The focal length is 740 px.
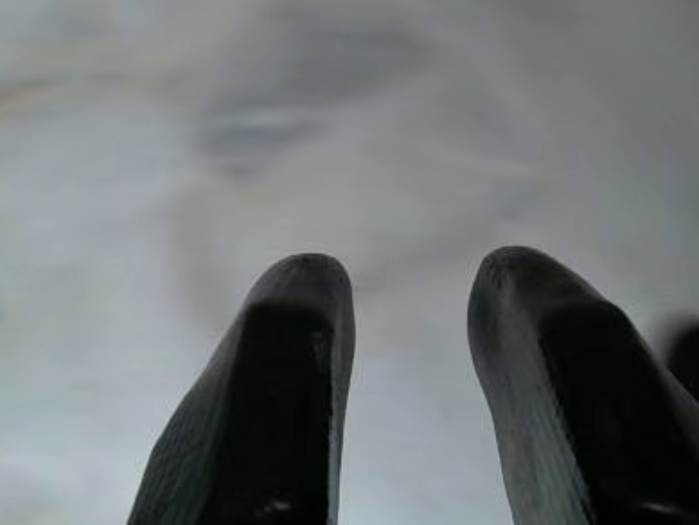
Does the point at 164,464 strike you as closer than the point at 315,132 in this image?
Yes

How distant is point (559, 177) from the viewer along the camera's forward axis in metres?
0.789

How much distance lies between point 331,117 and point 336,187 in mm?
79

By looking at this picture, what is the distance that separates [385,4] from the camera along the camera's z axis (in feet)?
2.619

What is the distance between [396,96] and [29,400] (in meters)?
0.533

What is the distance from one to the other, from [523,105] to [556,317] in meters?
0.753

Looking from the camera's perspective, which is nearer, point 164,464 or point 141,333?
point 164,464

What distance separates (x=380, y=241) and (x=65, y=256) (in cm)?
36.3

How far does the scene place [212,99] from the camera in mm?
820

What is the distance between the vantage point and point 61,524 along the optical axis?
31.82 inches

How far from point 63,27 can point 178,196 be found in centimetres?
27.1

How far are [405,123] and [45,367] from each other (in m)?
0.487

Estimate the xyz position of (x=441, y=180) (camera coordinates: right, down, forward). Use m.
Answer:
(0.098, -0.088, 0.779)

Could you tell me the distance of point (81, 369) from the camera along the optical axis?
2.677 feet

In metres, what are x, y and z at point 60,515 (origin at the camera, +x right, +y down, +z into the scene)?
(-0.318, 0.277, 0.809)

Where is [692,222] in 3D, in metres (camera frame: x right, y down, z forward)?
(0.386, -0.045, 0.811)

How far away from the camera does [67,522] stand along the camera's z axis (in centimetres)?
80.7

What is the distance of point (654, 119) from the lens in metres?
0.806

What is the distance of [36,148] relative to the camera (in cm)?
85.9

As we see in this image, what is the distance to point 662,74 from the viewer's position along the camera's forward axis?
0.807 m

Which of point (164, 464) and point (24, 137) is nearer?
point (164, 464)
